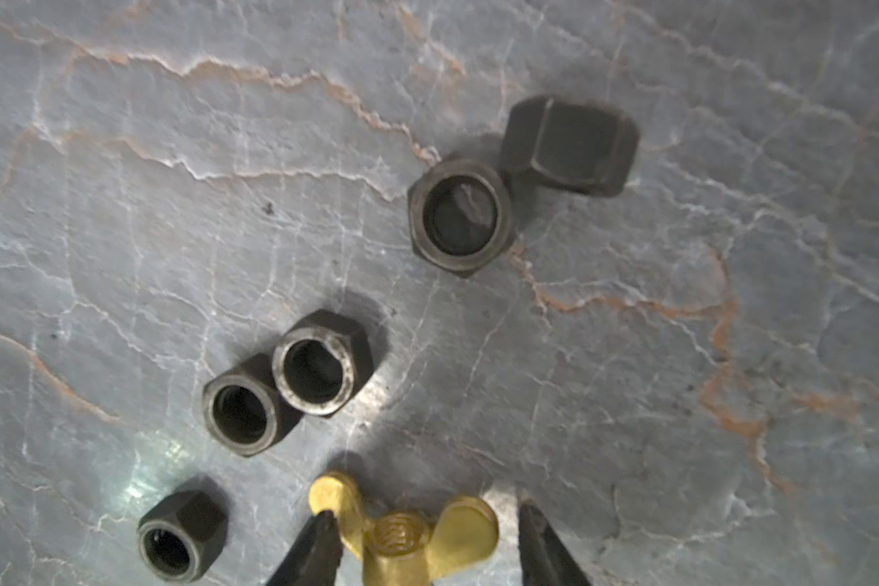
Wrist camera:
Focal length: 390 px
In your own frame, how far and which ways do you need to move to touch the nuts at <313, 362>?
(a) 1.3 in right, 1.3 in down and 0.9 in forward
(b) 1.3 in left, 1.3 in down and 0.9 in forward
(c) 1.3 in right, 1.3 in up and 0.9 in forward
(d) 1.3 in left, 1.3 in up and 0.9 in forward
d
From the wrist cam's point of view, where is the brass wing nut at <400, 548> relative to the gripper's aim, horizontally and vertically (inches)?
0.4 in left and 0.0 in down
